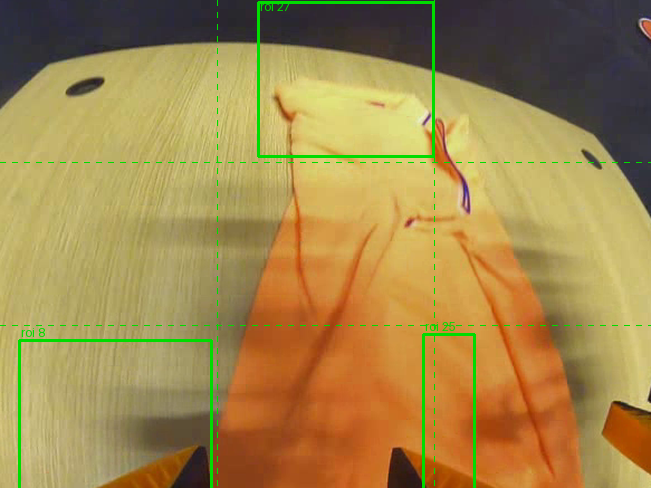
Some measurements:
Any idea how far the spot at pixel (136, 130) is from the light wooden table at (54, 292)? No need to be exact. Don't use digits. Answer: Twenty-two centimetres
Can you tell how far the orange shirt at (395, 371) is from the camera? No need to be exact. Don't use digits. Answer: Twenty-two centimetres
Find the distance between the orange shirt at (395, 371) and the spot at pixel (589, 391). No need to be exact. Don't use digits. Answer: Twenty-two centimetres
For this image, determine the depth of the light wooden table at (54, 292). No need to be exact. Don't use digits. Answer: Twenty-one centimetres
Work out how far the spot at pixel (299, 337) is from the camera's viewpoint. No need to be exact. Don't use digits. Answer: Twenty-three centimetres
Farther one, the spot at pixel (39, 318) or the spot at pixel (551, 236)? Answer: The spot at pixel (551, 236)
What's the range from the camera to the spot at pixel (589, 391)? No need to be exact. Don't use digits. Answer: Twenty-five centimetres
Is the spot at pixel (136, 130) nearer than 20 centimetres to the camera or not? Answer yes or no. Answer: No
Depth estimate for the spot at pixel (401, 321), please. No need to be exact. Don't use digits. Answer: Twenty-five centimetres
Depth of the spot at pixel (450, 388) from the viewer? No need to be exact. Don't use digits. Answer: Twenty-two centimetres
